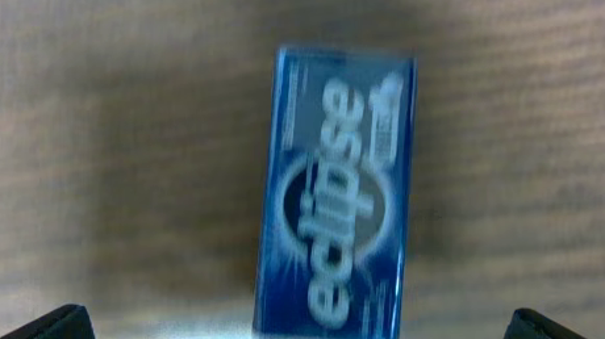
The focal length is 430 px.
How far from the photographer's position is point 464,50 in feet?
0.457

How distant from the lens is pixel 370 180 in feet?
0.367

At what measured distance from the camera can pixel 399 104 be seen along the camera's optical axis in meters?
0.114

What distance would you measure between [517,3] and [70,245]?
6.41 inches

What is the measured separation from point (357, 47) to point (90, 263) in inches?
4.25

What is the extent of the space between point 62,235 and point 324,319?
8.5cm

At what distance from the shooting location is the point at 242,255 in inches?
5.20

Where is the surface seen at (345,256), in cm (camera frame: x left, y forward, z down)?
(-1.1, 11.1, 2.3)

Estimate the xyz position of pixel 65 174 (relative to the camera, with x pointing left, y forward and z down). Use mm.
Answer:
(74, 132, 1)

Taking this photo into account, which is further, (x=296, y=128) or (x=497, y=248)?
(x=497, y=248)

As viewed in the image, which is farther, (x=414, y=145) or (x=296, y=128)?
(x=414, y=145)

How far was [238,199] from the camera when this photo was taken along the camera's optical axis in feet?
0.437

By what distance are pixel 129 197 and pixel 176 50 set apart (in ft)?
0.160

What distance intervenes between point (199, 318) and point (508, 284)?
0.321 ft

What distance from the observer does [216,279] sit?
0.431 feet

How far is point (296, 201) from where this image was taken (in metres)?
0.111

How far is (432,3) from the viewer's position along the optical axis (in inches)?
5.51

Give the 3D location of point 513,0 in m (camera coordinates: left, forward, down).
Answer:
(-0.069, 0.141, -0.055)

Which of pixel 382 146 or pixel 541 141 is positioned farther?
pixel 541 141

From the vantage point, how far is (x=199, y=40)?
136 millimetres

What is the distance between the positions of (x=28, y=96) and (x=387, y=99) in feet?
0.363
